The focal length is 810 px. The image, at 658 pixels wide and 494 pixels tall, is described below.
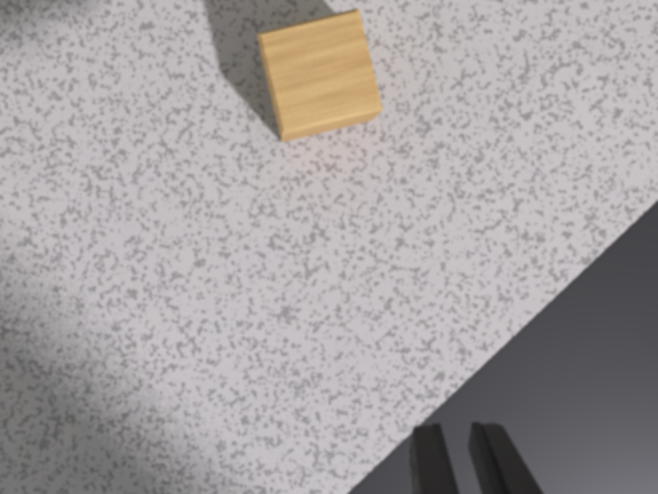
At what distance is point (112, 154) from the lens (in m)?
0.27

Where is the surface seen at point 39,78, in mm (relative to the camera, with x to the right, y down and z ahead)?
(-99, -58, 270)

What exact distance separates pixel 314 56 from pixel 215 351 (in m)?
0.11

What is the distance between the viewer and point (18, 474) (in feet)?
0.91

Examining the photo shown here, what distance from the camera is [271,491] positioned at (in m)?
0.28

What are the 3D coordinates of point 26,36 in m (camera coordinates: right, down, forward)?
(-0.104, -0.072, 0.269)

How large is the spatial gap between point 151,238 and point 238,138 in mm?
46

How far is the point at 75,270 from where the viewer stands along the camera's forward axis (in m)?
0.27

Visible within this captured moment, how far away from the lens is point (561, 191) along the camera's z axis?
0.28 metres

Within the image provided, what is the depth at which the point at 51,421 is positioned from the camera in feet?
0.90

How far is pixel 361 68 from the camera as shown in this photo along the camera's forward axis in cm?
24.5

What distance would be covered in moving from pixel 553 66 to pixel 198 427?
0.17 metres

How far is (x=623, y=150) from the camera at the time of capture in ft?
0.93

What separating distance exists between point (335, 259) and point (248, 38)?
81mm
